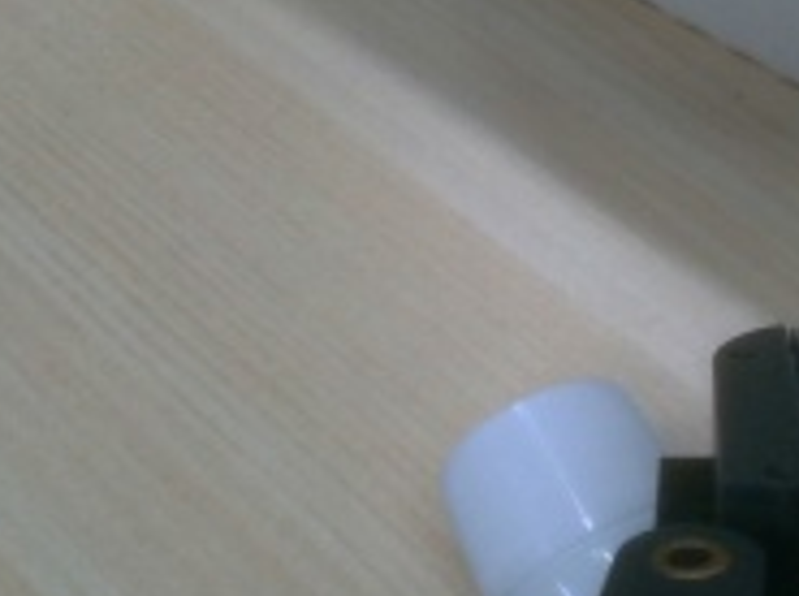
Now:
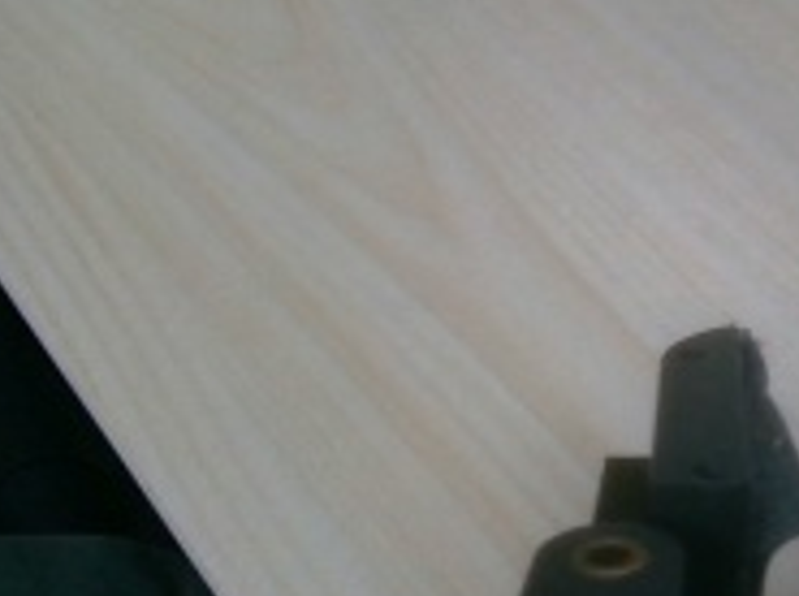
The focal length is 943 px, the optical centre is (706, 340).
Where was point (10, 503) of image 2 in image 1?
out of view
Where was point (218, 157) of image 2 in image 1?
out of view
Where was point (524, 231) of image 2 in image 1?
out of view
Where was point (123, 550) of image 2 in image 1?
out of view
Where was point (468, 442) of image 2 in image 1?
out of view
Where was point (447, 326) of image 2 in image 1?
out of view
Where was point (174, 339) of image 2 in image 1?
out of view
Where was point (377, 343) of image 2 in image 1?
out of view
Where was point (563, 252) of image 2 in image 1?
out of view
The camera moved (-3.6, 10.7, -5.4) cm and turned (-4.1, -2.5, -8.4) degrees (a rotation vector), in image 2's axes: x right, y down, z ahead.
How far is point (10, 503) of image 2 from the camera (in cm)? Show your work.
Same point in image 1: out of view, so can't triangulate
Estimated depth ≈ 24.4 cm
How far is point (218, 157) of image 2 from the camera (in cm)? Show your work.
Same point in image 1: out of view, so can't triangulate
Estimated depth ≈ 16.8 cm
